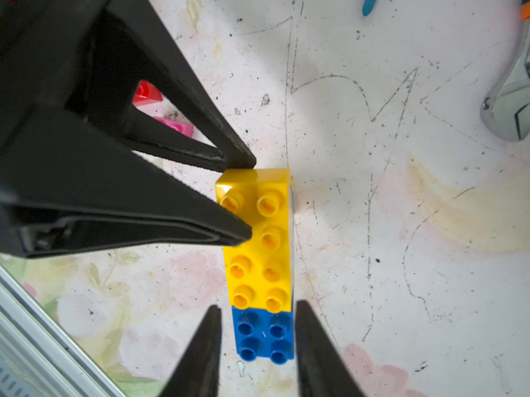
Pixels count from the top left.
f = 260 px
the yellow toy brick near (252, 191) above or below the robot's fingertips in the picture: above
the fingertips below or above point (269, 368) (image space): above
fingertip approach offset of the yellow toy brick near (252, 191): 33 mm
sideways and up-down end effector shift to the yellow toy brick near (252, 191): left: 2 mm; up: 31 mm
